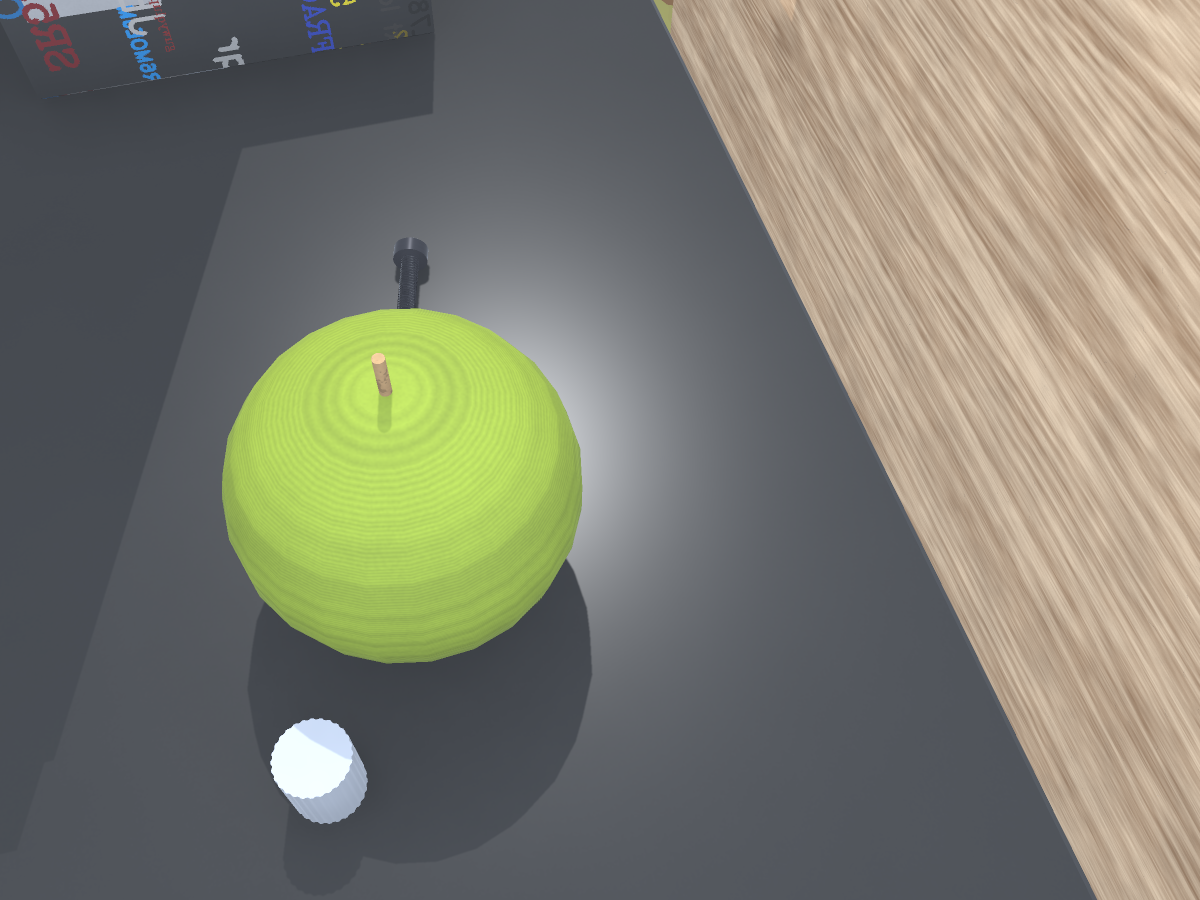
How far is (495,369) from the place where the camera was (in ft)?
0.713

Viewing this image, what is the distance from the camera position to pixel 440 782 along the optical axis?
0.237 m

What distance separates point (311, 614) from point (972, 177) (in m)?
0.780

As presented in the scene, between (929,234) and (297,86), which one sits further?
(929,234)

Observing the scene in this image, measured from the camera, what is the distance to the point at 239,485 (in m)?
0.211

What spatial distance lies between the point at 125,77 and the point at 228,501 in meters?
0.198

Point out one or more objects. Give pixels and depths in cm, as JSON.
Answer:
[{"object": "cap", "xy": [319, 770], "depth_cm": 21.8}]

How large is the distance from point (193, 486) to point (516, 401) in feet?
0.344

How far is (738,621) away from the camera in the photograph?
259mm

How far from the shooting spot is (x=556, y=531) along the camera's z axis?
221 millimetres

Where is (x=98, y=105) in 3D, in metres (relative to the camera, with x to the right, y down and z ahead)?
(-0.157, -0.108, 0.345)

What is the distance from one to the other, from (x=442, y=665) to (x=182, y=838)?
0.209ft

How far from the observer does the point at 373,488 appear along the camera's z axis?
200 millimetres

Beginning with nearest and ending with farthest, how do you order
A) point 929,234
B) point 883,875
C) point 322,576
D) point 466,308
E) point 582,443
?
point 322,576 → point 883,875 → point 582,443 → point 466,308 → point 929,234

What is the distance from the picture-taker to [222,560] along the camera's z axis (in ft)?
0.865

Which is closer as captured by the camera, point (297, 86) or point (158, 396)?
point (158, 396)

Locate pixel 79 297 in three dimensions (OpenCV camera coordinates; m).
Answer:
(-0.143, -0.042, 0.305)

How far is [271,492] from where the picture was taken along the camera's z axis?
205mm
